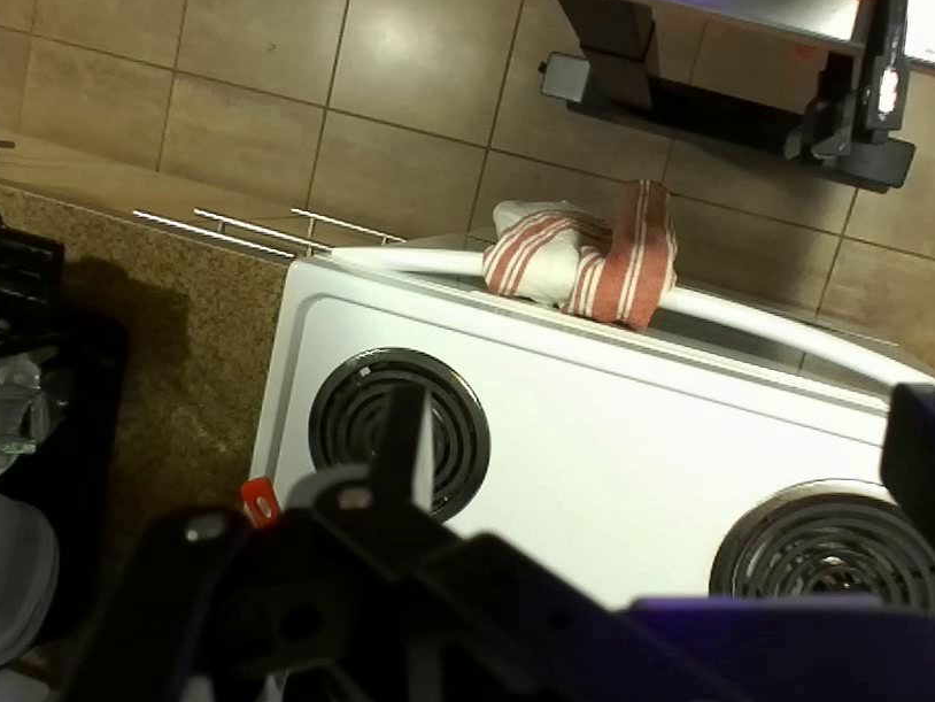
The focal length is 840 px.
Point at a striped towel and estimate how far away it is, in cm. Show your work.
Pixel: (595, 270)
Edges: (484, 255), (674, 255)
Size in the image = 674 - 484 = 190 px
Physical size ≈ 19.4 cm
Distance from the camera = focal length * physical size / size in the image = 840 * 19.4 / 190 = 85.8 cm
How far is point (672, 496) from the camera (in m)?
0.80
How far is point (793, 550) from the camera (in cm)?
78.7
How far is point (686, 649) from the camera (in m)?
0.09
